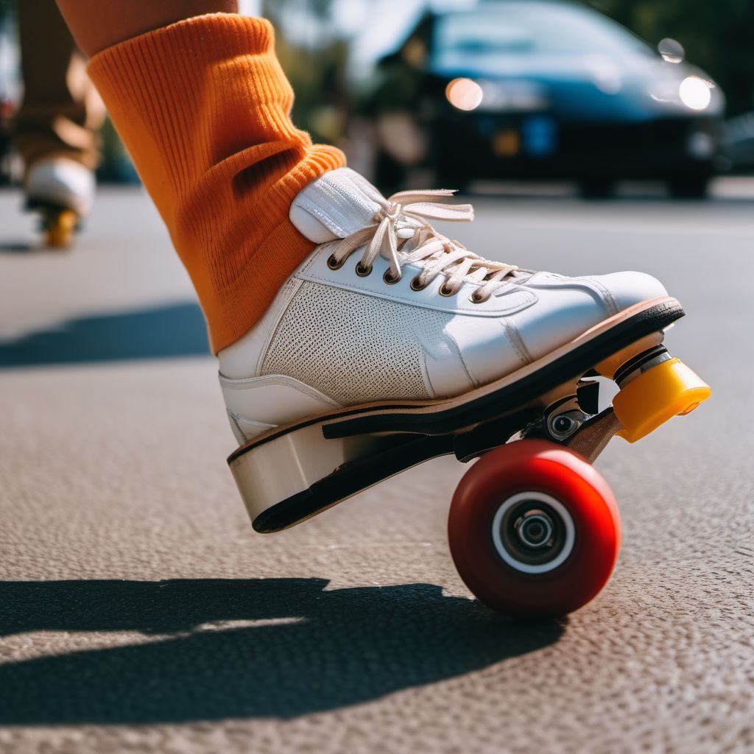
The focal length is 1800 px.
Input: Does a 20 cm opening suffice to grasp the ribbed sock cuff across its width? Return a boolean.
Output: True
Input: What's the end-to-end length of the ribbed sock cuff (centimetres)? Just the number.
Output: 18.1
Input: In the real world, how long is the white leather shoe upper located at [397, 316] (centimetres)? Just the number.
Output: 25.9
Input: Now find how far the white leather shoe upper located at [397, 316] is from the ribbed sock cuff located at [216, 156]. Answer in centimetres. Just the number.
Output: 14.8
Input: I want to know how far the white leather shoe upper located at [397, 316] is from the camera. Answer in centimetres. Just the number.
Output: 103.9
